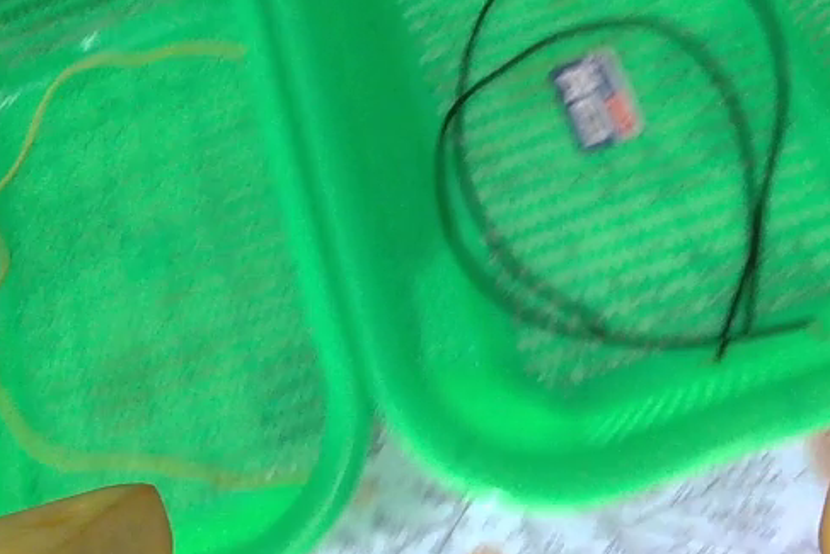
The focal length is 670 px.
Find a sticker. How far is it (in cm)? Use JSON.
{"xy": [593, 89], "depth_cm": 35.6}
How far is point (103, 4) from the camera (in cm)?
41.1
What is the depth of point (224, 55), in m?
0.408
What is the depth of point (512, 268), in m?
0.337
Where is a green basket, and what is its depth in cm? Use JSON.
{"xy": [159, 319], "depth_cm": 36.4}
